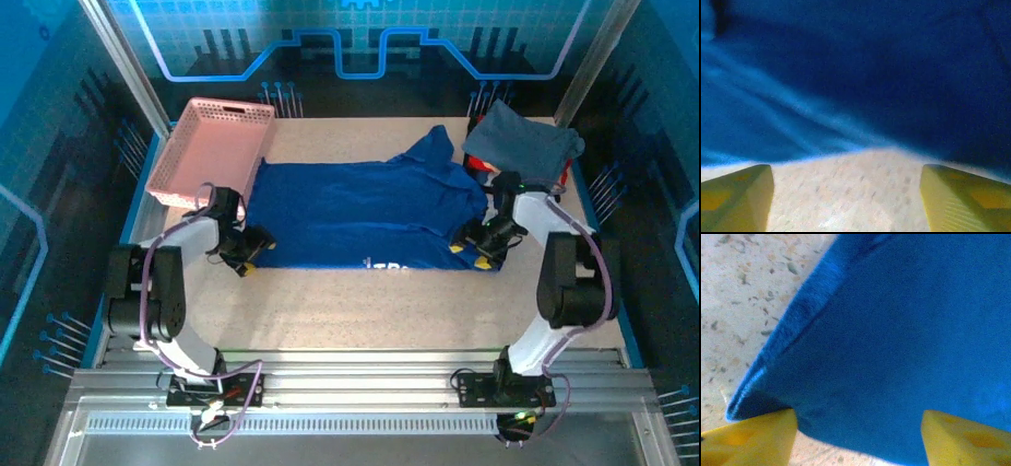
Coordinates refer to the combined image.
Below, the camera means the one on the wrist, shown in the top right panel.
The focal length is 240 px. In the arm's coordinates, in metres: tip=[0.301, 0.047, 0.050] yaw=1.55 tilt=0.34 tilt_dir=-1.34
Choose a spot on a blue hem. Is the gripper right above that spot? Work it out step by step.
Blue hem: pixel (799, 121)
Going straight down, the gripper lands at: (870, 117)
Offset right in the image ≈ -0.032 m
Offset up in the image ≈ 0.002 m
Image right, in the arm's axes = (cos(yaw), sin(yaw)) = (cos(1.55), sin(1.55)) = (0.021, 1.000)
Image up, in the arm's axes = (-sin(yaw), cos(yaw)) = (-1.000, 0.021)
Move = offset right × image right + offset up × image up = -0.032 × (0.021, 1.000) + 0.002 × (-1.000, 0.021) = (-0.003, -0.032) m
Goal = tip + move = (0.301, 0.047) + (-0.003, -0.032) = (0.298, 0.015) m
Length of the move = √((-0.003)² + (-0.032)²) = 0.032 m
Lined up (within 0.02 m)? 0.032 ≥ 0.02, so no
